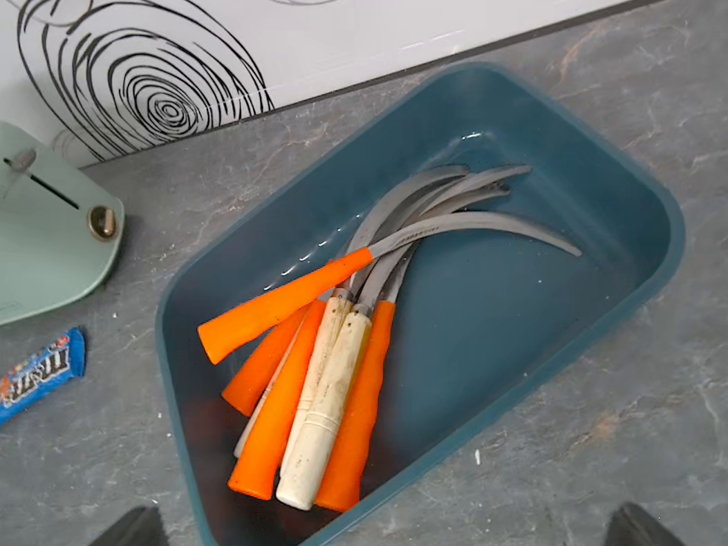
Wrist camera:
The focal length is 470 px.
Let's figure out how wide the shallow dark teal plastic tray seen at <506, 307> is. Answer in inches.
14 in
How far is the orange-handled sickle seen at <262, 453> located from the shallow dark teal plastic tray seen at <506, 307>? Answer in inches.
8 in
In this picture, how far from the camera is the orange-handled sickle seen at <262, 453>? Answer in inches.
13 in
